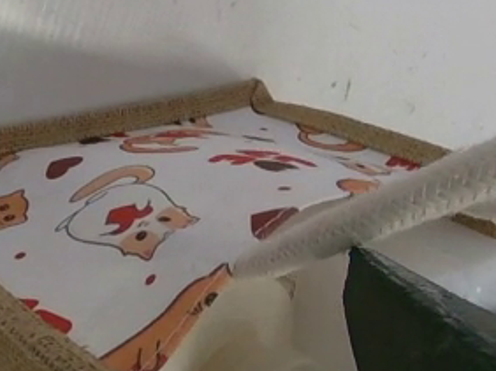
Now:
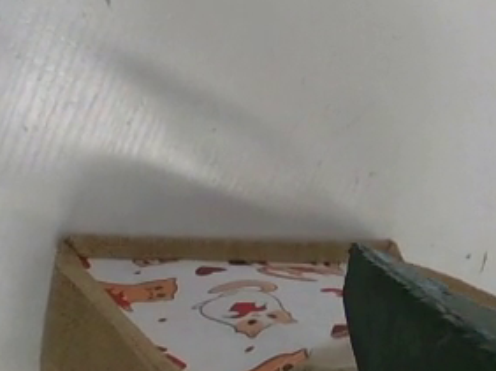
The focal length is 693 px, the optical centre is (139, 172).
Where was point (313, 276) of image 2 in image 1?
[190, 143]
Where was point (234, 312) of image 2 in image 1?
[113, 224]
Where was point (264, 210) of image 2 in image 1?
[118, 66]
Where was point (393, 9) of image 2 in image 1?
out of view
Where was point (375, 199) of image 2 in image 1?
[240, 35]
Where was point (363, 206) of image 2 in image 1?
[227, 45]
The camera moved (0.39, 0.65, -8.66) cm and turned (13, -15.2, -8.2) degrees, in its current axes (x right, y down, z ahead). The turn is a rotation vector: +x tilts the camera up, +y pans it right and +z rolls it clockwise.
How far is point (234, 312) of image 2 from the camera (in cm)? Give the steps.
Same point in image 1: (113, 224)
Lens distortion: small
Corrected for the turn = (113, 224) rotated by (-13, 15.2, 8.2) degrees = (283, 401)
Disparity in y = 401 - 312 = 89 px
Pixels from centre = 401 - 172 = 229 px
Depth = (focal length × move down - pixels from centre × move ahead) / disparity = (693 × 0.65 - 229 × (-8.66)) / 89 = (450.45 - (-1983.14)) / 89 = 2433.59 / 89 = 27.3 cm
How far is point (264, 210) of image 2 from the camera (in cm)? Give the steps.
Same point in image 1: (118, 66)
Lens distortion: small
Corrected for the turn = (118, 66) rotated by (-13, 15.2, 8.2) degrees = (309, 235)
Disparity in x = 309 - 264 = 45 px
Pixels from centre = 309 - 139 = 170 px
Depth = (focal length × move right - pixels from centre × move ahead) / disparity = (693 × 0.39 - 170 × (-8.66)) / 45 = (270.27 - (-1472.2)) / 45 = 1742.47 / 45 = 38.7 cm
